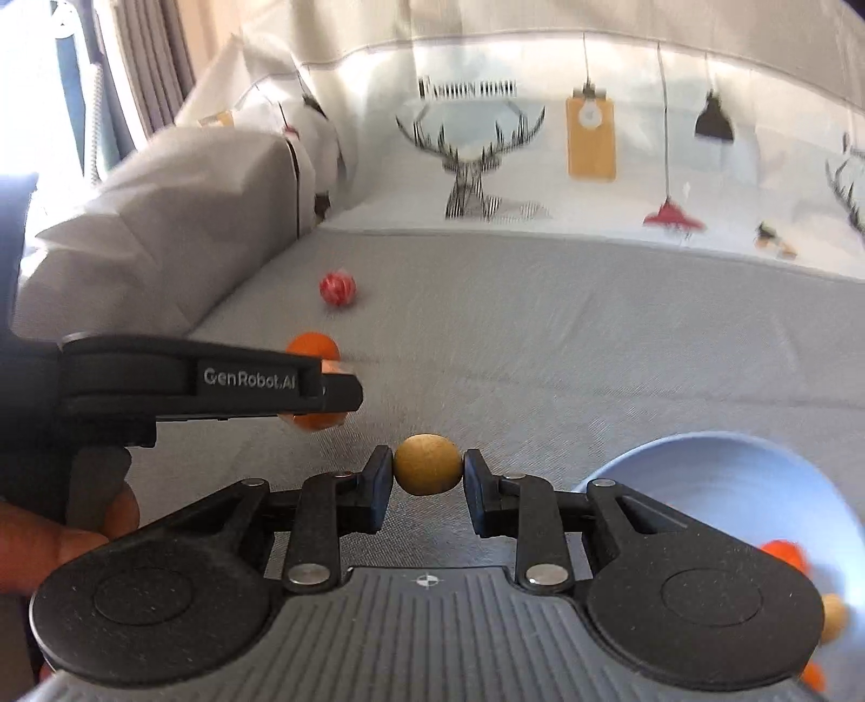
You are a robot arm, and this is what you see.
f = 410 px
- If pixel size alone were used to judge real size, would that method overestimate or underestimate the small tan round fruit at (428, 464) relative to the red fruit at (338, 289)?
= overestimate
- Does moving the light blue bowl at (703, 459) to the image centre require increasing its x-coordinate?
= no
- If something moved straight from the lens to each object at the same pace, which trip, to the red fruit at (338, 289) or the small tan round fruit at (428, 464), would be slower?
= the red fruit
- If the picture were mirrored top-to-bottom, would the small tan round fruit at (428, 464) then sit nearer the top edge than the red fruit at (338, 289)?
= yes
